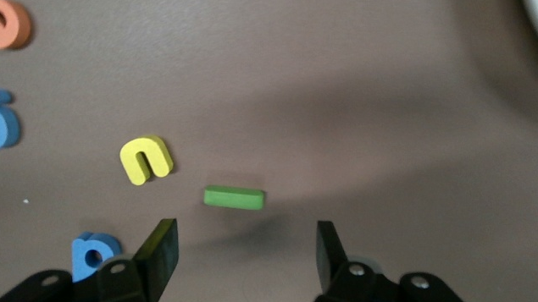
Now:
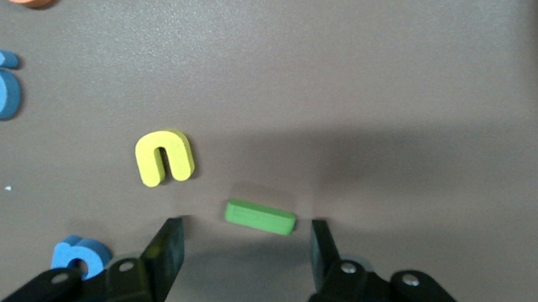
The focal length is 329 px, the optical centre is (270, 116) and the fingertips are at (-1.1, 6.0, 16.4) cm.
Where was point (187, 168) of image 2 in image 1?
[165, 166]
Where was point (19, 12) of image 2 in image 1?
[1, 55]
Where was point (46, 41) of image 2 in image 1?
[29, 75]
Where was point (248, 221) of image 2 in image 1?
[223, 202]
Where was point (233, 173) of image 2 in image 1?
[206, 164]
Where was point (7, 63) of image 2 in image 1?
[2, 100]
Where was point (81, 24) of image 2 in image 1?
[55, 56]
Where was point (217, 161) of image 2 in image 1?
[190, 156]
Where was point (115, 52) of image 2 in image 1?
[89, 77]
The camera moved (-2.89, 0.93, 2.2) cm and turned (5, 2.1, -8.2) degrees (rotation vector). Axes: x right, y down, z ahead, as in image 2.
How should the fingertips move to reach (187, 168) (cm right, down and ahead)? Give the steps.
Same point in image 1: (165, 166)
Lens distortion: small
With the camera's turn undone = (165, 166) rotated by (-5, -2.1, 8.2) degrees = (141, 180)
Parallax in x = 141 - 187 = -46 px
Pixels from centre = 141 - 270 = -129 px
Depth = (focal length * move right - pixels from centre * move ahead) / parallax = (329 * (-2.89) - (-129) * 2.2) / (-46) = (-950.81 - (-283.8)) / (-46) = -667.01 / (-46) = 14.5 cm
Right of the camera = (x - centre x) * depth / focal length = (187 - 270) * 14.5 / 329 = -3.7 cm
Down from the camera = (y - centre y) * depth / focal length = (168 - 116) * 14.5 / 329 = 2.3 cm
From the fingertips = (right, down, depth) - fingertips = (-3.7, 2.3, 14.5) - (-1.1, 6.0, 16.4) = (-2.6, -3.7, -1.9) cm
If I closed now, would that point be between the fingertips? no
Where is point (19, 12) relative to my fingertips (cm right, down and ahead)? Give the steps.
Same point in image 1: (1, 55)
Lens distortion: small
With the camera's turn undone = (1, 55) rotated by (-5, -2.1, 8.2) degrees = (-5, 44)
Parallax in y = 44 - 12 = 32 px
Pixels from centre = 44 - 116 = -72 px
Depth = (focal length * move down - pixels from centre * move ahead) / parallax = (329 * 0.93 - (-72) * 2.2) / 32 = (305.97 - (-158.4)) / 32 = 464.37 / 32 = 14.5 cm
Right of the camera: about -11.2 cm
Down from the camera: about -4.7 cm
From the fingertips = (right, down, depth) - fingertips = (-11.2, -4.7, 14.5) - (-1.1, 6.0, 16.4) = (-10.1, -10.7, -1.9) cm
If I closed now, would that point be between the fingertips? no
